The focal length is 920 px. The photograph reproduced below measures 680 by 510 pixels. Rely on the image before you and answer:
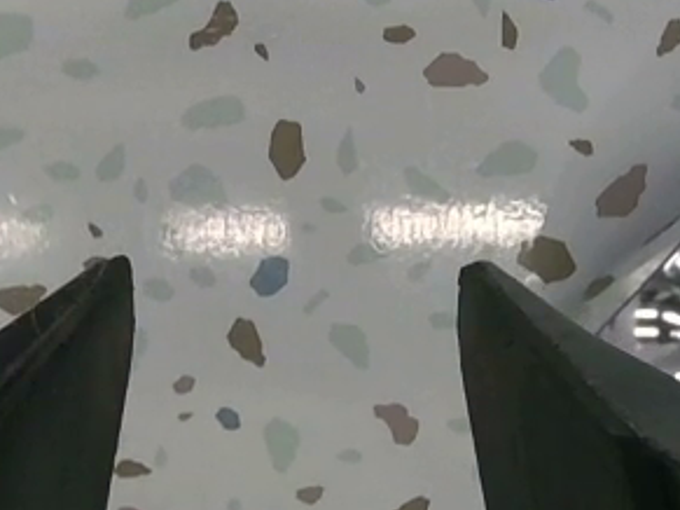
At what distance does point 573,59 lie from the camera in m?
0.30

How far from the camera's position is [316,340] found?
332 millimetres

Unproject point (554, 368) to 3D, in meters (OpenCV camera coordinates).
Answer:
(0.023, 0.012, 0.101)

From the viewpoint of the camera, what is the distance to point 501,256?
0.32 metres

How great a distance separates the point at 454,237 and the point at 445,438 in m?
0.08

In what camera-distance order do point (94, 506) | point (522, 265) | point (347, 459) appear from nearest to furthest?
1. point (94, 506)
2. point (522, 265)
3. point (347, 459)

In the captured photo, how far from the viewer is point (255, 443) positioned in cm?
34.3

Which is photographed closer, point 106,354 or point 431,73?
point 106,354

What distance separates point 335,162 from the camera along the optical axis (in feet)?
1.02

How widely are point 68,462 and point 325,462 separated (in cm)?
24.4

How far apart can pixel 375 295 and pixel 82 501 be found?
21.5cm

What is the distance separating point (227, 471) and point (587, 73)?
191 mm

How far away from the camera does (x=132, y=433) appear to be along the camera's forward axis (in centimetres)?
34.1

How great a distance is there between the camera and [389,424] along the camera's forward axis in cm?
34.3

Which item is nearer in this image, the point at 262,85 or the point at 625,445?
the point at 625,445

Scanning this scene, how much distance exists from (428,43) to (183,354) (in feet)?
0.46

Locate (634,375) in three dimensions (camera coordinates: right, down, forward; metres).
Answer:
(0.031, 0.013, 0.101)

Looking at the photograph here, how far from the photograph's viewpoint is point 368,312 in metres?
0.33

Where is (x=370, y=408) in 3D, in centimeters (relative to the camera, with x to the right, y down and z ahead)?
(1.1, 5.5, 34.1)

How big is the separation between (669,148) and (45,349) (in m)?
0.26

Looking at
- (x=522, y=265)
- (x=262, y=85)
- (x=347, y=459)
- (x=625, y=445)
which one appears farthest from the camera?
(x=347, y=459)

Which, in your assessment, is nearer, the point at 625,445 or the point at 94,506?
the point at 625,445

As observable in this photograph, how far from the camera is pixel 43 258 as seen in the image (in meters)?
0.32
